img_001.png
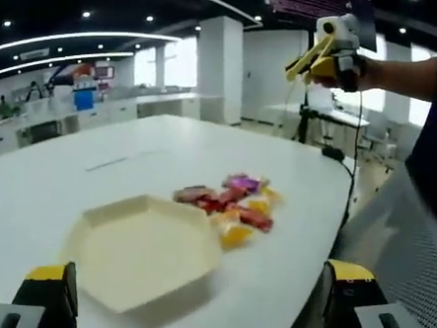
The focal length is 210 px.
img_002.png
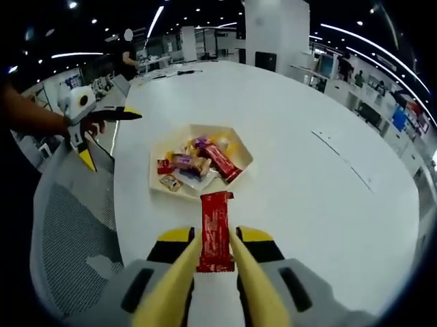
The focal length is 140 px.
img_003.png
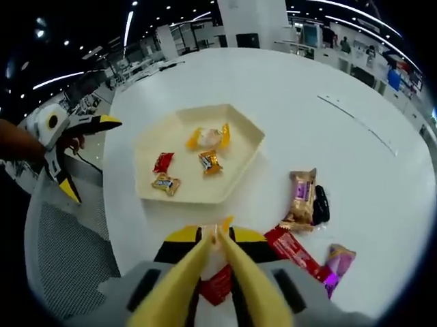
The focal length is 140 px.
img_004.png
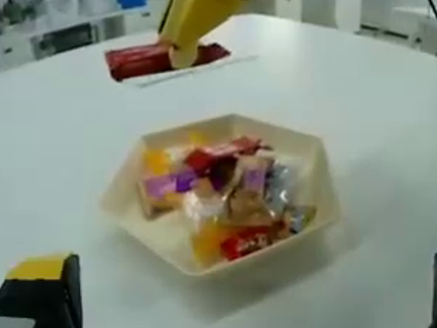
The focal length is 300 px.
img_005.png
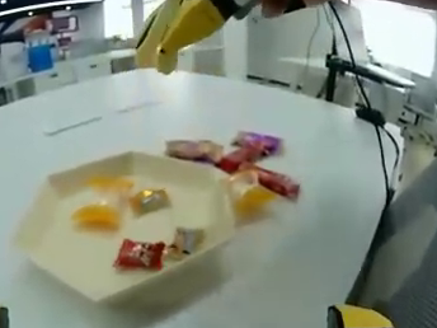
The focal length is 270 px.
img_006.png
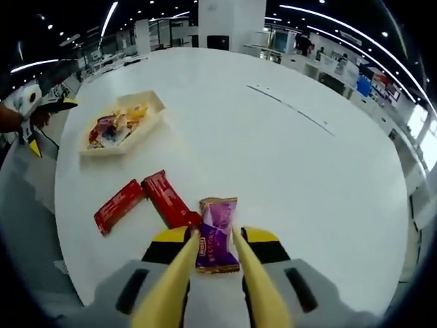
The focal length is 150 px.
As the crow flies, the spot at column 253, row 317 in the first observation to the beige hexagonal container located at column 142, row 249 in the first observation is 0.17 metres.
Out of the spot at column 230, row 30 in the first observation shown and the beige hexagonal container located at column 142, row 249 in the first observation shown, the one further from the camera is the spot at column 230, row 30 in the first observation shown.
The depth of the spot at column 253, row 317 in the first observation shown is 0.18 metres.
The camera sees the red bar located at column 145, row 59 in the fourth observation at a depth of 0.19 metres.
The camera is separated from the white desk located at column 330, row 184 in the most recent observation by 0.19 metres.
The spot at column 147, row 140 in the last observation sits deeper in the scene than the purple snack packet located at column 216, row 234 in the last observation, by 0.10 metres.
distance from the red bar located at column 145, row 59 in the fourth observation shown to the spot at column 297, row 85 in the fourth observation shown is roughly 0.39 metres
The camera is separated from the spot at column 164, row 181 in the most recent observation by 0.17 metres.
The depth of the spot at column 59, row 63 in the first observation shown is 4.45 metres.
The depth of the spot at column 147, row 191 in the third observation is 0.19 metres.
